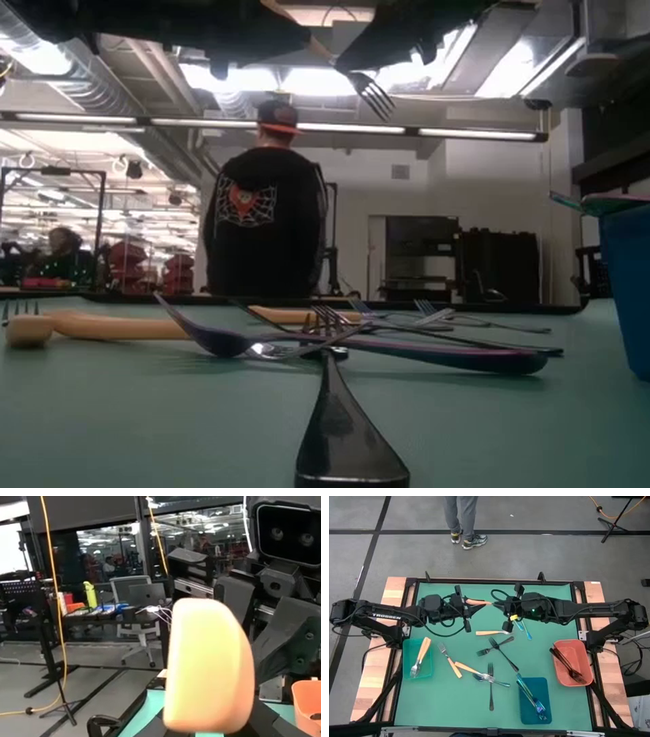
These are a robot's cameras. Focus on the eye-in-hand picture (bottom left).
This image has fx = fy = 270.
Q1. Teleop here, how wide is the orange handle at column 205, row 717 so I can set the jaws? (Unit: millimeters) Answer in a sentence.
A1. Edge to edge, the orange handle at column 205, row 717 spans 23 millimeters.

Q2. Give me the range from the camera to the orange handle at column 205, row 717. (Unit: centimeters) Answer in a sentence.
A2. Measured from the camera, the orange handle at column 205, row 717 is 6.3 centimeters away.

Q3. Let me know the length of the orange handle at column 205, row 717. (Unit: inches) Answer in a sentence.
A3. Lengthwise, the orange handle at column 205, row 717 comes in at around 1.3 inches.

